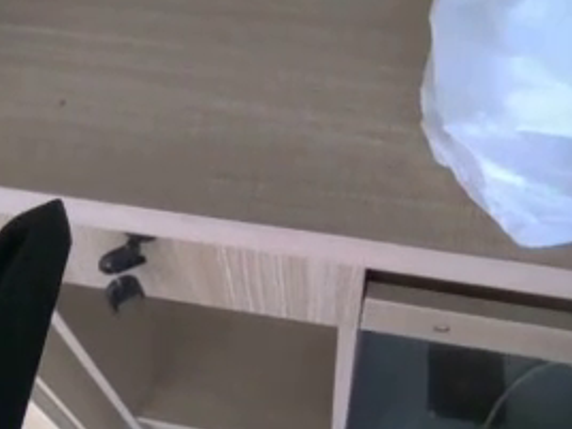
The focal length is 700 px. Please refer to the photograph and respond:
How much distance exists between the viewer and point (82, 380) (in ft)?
2.706

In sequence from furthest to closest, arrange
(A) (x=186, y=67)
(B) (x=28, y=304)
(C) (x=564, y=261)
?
(A) (x=186, y=67) > (C) (x=564, y=261) > (B) (x=28, y=304)

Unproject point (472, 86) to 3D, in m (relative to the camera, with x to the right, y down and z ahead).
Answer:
(0.087, -0.060, 0.329)

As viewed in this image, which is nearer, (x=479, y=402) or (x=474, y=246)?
(x=474, y=246)

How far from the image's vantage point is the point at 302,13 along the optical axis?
1.620 feet

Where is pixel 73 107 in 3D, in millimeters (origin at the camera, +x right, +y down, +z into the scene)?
(-138, -68, 446)

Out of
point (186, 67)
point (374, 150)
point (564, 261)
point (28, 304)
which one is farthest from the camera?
point (186, 67)

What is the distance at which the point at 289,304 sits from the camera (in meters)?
0.506

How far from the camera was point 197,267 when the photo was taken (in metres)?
0.477

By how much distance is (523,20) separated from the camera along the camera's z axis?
31.0 centimetres

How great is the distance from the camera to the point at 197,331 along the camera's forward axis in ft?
3.312

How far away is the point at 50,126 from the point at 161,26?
0.364 feet

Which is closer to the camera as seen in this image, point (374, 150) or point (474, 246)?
point (474, 246)

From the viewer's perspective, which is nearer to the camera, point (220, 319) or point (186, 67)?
point (186, 67)

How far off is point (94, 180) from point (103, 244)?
6.0 cm

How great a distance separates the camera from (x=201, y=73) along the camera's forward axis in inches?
18.18

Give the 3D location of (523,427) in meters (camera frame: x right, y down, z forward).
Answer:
(0.364, 0.329, 1.048)

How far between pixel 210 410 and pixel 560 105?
0.759 metres

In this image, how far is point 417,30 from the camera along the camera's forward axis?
0.482 metres

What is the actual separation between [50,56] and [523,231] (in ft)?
1.076

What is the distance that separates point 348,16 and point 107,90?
175 mm

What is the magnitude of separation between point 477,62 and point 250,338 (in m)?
0.737

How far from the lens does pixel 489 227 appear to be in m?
0.394
